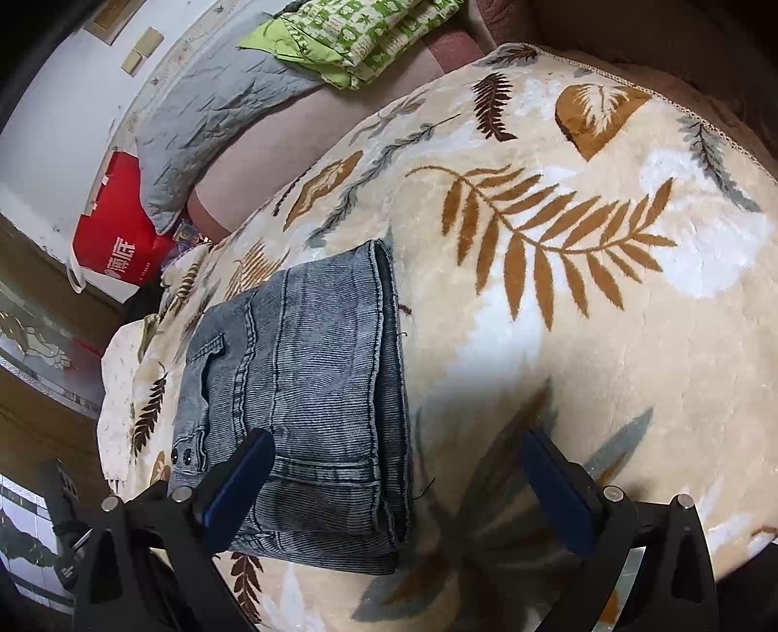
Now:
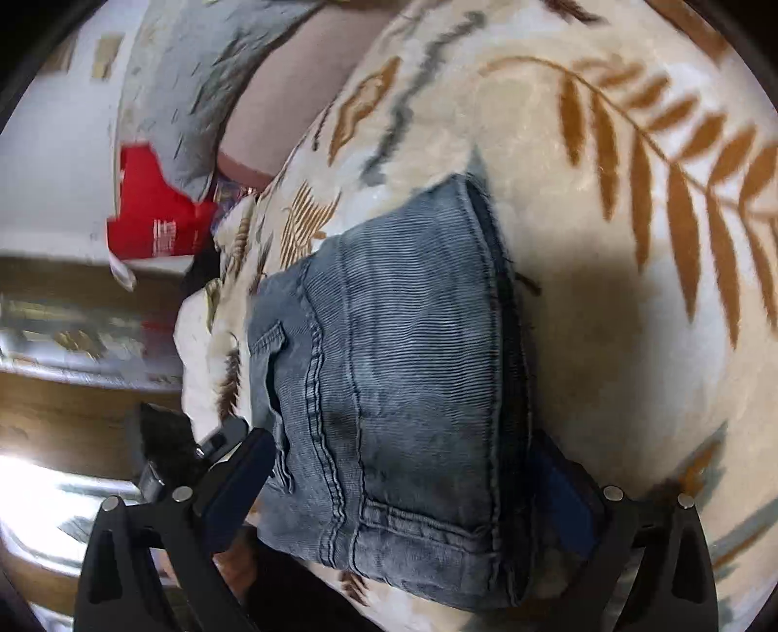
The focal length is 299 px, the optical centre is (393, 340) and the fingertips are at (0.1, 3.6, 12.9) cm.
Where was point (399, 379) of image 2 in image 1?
[310, 361]
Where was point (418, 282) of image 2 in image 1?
[332, 304]
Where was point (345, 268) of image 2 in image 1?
[285, 289]
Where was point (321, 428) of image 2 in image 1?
[243, 404]
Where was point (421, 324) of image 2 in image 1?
[330, 328]
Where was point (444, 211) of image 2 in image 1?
[358, 260]
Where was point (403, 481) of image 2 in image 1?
[304, 435]
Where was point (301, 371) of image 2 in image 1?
[235, 365]
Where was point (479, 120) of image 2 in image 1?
[395, 207]
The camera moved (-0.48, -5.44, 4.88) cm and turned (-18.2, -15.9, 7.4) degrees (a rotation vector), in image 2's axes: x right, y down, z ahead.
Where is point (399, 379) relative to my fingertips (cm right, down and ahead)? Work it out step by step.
Same point in image 1: (310, 361)
Lens distortion: small
Without the rotation = (310, 361) rotated by (18.2, 15.9, -7.4) degrees = (392, 270)
Parallax in y = 270 - 379 = -109 px
Pixels from centre = 270 - 340 = -70 px
Depth = (focal length × move down - pixels from centre × move ahead) / parallax = (299 × (-5.44) - (-70) × 4.88) / (-109) = (-1626.56 - (-341.6)) / (-109) = -1284.96 / (-109) = 11.8 cm
Right of the camera = (x - centre x) × depth / focal length = (399 - 393) × 11.8 / 299 = 0.2 cm
Down from the camera = (y - centre y) × depth / focal length = (379 - 340) × 11.8 / 299 = 1.5 cm
From the fingertips = (right, down, depth) - fingertips = (0.2, 1.5, 11.8) - (0.1, 3.6, 12.9) = (0.1, -2.1, -1.1) cm
Between the fingers? no
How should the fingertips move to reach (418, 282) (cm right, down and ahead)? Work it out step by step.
Same point in image 1: (332, 304)
Lens distortion: small
Without the rotation = (332, 304) rotated by (18.2, 15.9, -7.4) degrees = (404, 205)
Parallax in y = 205 - 282 = -77 px
Pixels from centre = 205 - 340 = -135 px
Depth = (focal length × move down - pixels from centre × move ahead) / parallax = (299 × (-5.44) - (-135) × 4.88) / (-77) = (-1626.56 - (-658.8)) / (-77) = -967.76 / (-77) = 12.6 cm
Right of the camera = (x - centre x) × depth / focal length = (418 - 393) × 12.6 / 299 = 1.1 cm
Down from the camera = (y - centre y) × depth / focal length = (282 - 340) × 12.6 / 299 = -2.4 cm
From the fingertips = (right, down, depth) - fingertips = (1.1, -2.4, 12.6) - (0.1, 3.6, 12.9) = (1.0, -6.0, -0.3) cm
Between the fingers? no
